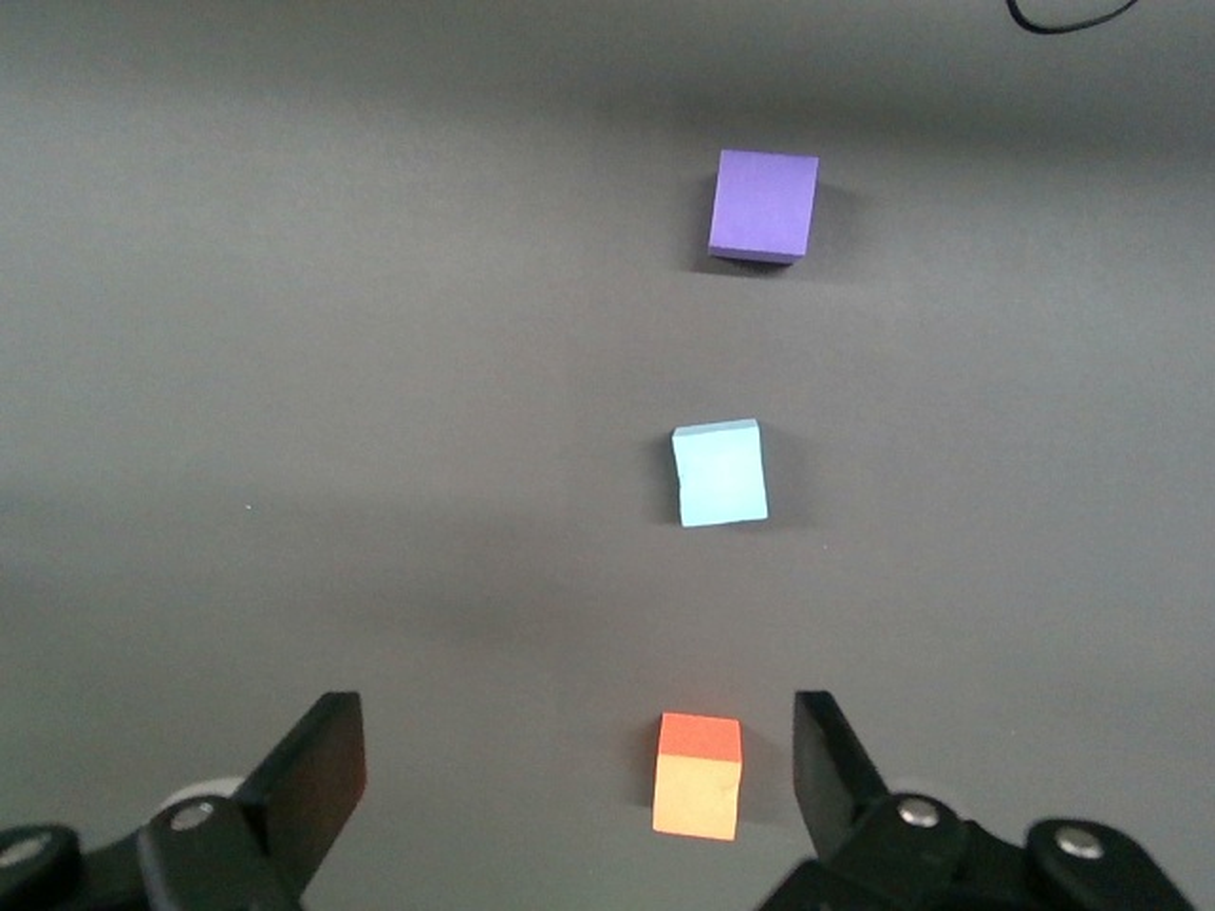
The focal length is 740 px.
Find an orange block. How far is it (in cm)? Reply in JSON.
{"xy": [697, 777], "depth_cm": 53.3}
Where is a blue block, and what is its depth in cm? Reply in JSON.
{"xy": [718, 460], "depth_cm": 48.1}
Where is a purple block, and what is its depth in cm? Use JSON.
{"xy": [766, 190], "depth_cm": 46.4}
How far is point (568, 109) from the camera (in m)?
0.53
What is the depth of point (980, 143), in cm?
49.7
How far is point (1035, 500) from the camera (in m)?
0.53
